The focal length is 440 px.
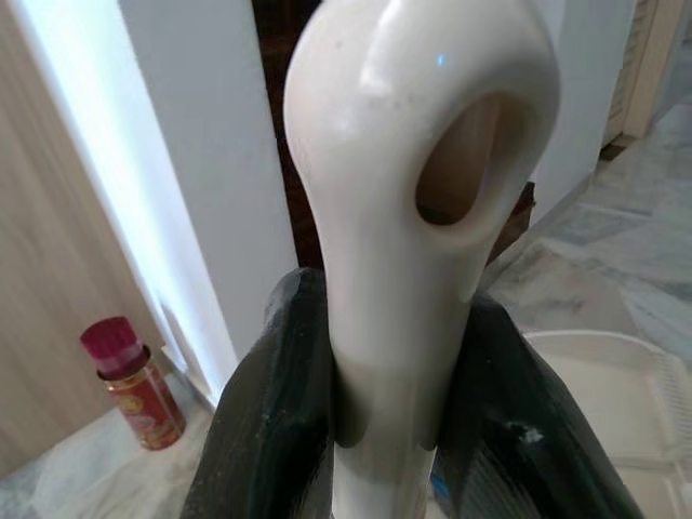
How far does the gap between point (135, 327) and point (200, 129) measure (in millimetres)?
715

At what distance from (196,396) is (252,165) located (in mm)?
711

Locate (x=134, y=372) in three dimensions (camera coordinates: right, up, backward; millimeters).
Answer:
(-420, -225, -871)

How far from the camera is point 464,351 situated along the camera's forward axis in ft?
0.220

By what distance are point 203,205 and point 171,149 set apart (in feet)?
0.272

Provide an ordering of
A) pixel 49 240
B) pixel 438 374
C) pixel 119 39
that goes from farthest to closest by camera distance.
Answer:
pixel 49 240
pixel 119 39
pixel 438 374

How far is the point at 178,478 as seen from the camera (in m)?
0.913

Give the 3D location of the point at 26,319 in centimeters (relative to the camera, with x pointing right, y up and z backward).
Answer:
(-64.3, -12.2, -88.6)

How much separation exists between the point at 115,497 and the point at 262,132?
2.649 ft

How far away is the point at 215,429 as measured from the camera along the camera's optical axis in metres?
0.058

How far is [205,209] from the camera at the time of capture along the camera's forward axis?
1.852ft

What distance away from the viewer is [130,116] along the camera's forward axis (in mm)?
525

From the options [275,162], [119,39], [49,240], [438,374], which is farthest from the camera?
[49,240]

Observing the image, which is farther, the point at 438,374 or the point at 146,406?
the point at 146,406

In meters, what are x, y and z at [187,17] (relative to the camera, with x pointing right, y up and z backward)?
(-0.168, 0.253, -0.464)

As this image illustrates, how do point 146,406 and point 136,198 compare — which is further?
point 146,406

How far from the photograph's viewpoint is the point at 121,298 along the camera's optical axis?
39.92 inches

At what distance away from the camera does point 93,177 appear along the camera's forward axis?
853 mm

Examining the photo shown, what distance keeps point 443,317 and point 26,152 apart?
0.979m

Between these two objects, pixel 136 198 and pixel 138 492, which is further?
pixel 138 492

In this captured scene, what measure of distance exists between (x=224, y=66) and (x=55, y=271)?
641 mm

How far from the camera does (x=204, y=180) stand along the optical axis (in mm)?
548

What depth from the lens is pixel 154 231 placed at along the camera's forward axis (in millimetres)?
701
